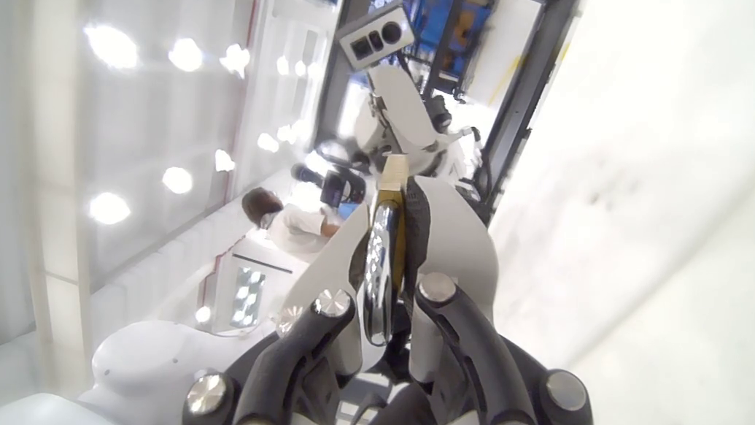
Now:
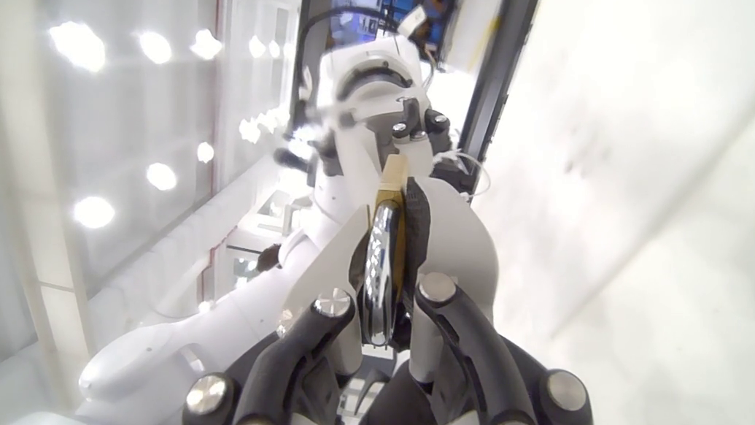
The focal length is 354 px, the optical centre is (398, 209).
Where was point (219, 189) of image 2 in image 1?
[232, 198]
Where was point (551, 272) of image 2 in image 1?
[569, 300]
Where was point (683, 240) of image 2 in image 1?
[709, 274]
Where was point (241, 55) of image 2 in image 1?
[268, 72]
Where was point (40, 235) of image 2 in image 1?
[53, 225]
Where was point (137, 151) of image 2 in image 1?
[157, 154]
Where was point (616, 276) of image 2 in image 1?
[638, 307]
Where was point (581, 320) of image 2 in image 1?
[598, 351]
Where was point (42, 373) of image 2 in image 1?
[35, 363]
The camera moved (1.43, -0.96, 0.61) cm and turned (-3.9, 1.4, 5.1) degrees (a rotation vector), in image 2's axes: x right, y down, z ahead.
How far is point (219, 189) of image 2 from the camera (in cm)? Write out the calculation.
Match in image 1: (232, 198)
Lens distortion: small
With the camera's turn undone = (232, 198) rotated by (3.9, -1.4, -5.1) degrees = (219, 189)
Disparity in x = 219 - 219 = 0 px, too small to triangulate
Estimated depth ≈ 602.6 cm
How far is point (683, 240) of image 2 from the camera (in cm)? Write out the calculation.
Match in image 1: (709, 274)
Lens distortion: too large to triangulate
Estimated depth ≈ 19.0 cm
